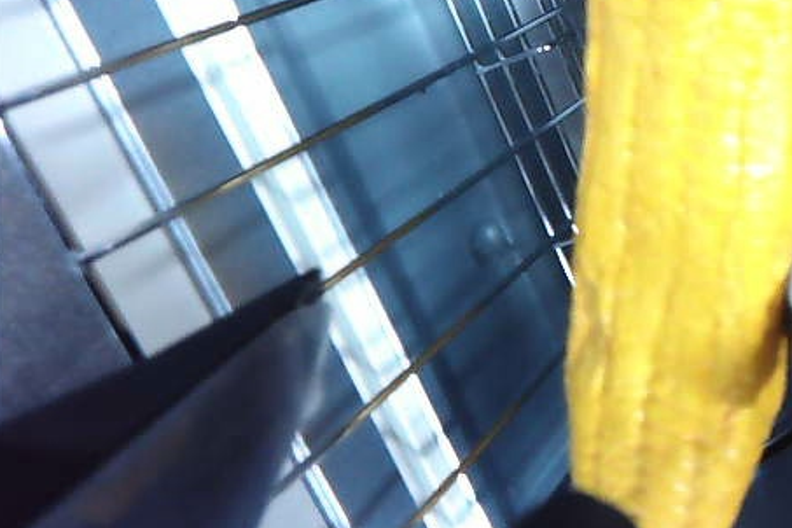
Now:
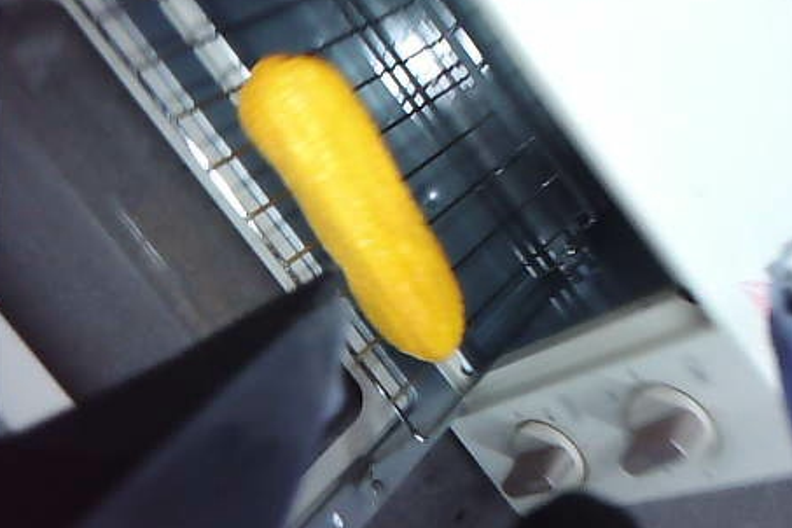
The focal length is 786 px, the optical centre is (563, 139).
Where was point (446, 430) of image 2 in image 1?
out of view
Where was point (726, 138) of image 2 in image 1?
out of view
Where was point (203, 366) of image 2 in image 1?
on the gripper
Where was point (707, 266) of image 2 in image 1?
out of view
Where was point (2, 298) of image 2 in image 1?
out of view
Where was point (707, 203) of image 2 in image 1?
out of view
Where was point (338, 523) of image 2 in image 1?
out of view
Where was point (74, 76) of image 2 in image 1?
out of view
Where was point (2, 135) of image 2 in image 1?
out of view
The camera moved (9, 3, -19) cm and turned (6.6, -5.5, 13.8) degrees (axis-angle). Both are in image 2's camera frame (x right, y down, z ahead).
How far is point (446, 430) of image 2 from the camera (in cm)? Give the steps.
In image 1: out of view, so can't triangulate
Depth ≈ 40.3 cm
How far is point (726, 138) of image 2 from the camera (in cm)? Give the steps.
In image 1: out of view, so can't triangulate
Depth ≈ 30.8 cm
